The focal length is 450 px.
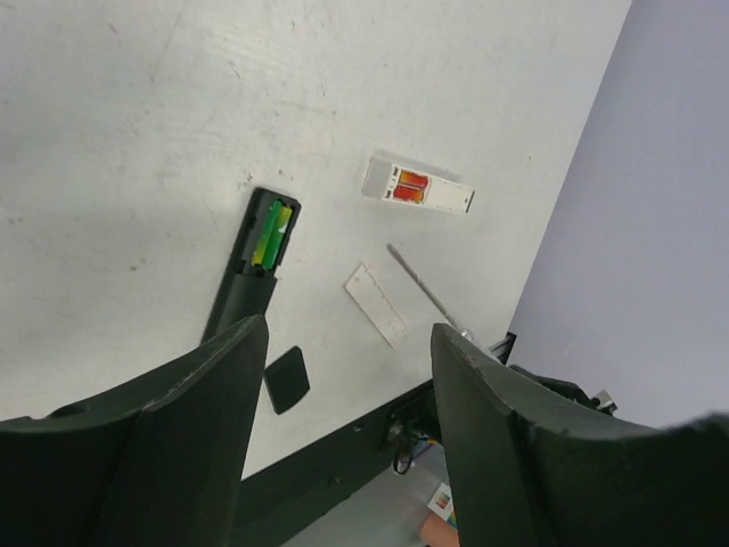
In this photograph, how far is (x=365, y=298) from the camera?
423 mm

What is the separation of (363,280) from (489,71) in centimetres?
23.9

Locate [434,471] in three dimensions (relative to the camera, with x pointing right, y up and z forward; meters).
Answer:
(0.137, -0.363, 0.841)

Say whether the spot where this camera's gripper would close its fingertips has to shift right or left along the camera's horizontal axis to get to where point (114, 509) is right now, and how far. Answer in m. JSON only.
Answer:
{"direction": "left", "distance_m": 0.031}

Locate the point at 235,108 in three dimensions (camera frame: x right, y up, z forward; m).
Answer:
(-0.071, 0.095, 0.248)

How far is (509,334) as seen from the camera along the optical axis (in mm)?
865

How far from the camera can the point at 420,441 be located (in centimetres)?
67.6

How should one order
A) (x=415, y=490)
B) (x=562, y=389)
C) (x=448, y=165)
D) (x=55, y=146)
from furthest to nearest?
(x=415, y=490)
(x=448, y=165)
(x=562, y=389)
(x=55, y=146)

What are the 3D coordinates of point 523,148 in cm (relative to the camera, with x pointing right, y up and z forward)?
(20.5, 16.5, 56.7)

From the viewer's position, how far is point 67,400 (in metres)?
0.24

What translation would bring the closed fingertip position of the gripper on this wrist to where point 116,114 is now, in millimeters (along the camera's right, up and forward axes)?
(-108, 93, 55)

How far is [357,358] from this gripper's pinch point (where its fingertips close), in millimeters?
317

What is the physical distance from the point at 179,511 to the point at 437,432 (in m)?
0.58

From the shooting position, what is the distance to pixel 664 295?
701 mm

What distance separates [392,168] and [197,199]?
151 millimetres

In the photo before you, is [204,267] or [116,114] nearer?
[116,114]

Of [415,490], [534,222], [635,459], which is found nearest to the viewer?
[635,459]

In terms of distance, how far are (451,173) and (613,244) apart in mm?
434

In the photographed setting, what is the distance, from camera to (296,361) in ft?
1.23

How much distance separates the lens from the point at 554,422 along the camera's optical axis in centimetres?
7.0

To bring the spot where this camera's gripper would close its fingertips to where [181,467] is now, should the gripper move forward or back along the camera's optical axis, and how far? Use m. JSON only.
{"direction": "back", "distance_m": 0.066}

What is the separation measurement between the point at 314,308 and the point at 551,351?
0.61 meters

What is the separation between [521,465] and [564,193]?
2.646 feet

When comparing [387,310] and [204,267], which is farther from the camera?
[387,310]

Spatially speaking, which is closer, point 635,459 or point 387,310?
point 635,459

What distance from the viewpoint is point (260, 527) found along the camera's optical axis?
0.44m

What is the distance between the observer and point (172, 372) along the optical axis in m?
0.10
